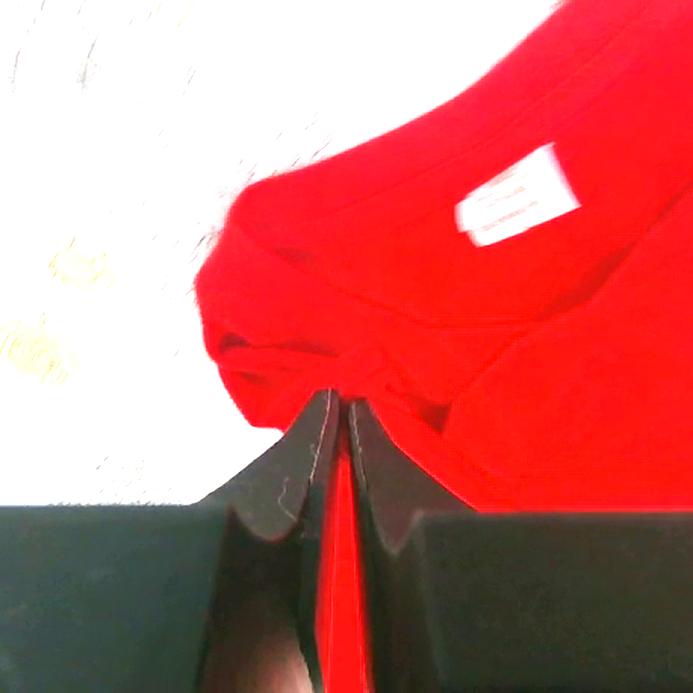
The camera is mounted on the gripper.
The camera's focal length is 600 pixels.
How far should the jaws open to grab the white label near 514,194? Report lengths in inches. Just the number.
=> 0.7
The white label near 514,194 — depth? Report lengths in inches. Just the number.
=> 6.7
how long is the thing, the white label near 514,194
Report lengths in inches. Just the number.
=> 1.3
